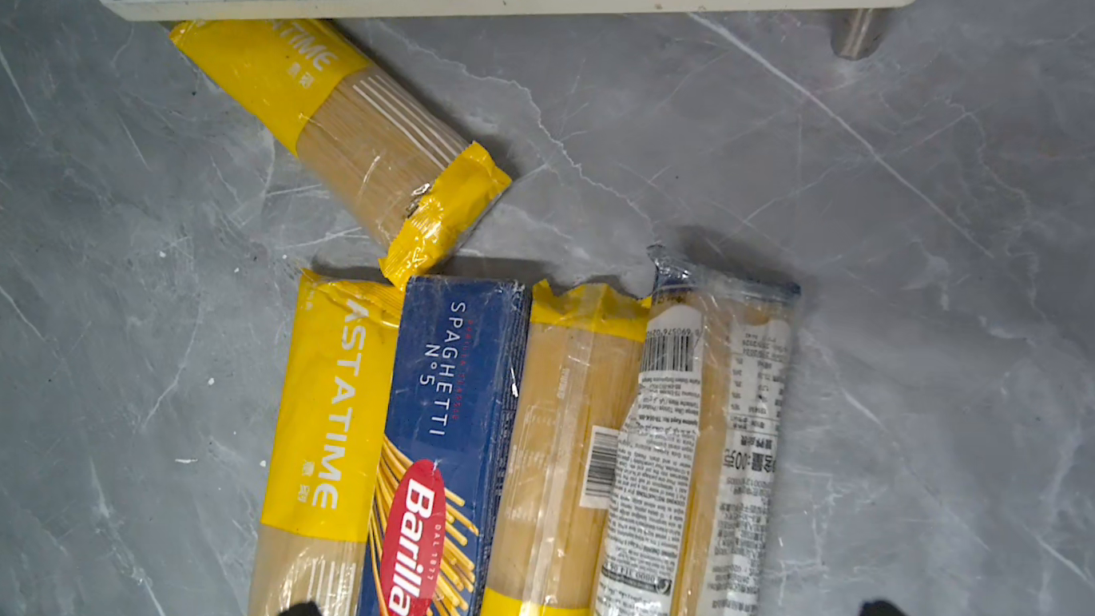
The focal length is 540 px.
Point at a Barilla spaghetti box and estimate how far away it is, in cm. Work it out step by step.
Location: (463, 333)
Opposite edges: (367, 540), (487, 559)
Size in pixels = √((487 - 367)² + (559 - 540)²) = 121 px
Real size ≈ 6.6 cm
Depth = focal length · real size / size in pixels = 540 · 6.6 / 121 = 29.5 cm
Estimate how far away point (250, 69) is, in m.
0.359
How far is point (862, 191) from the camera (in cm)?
29.1
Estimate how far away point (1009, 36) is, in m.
0.286
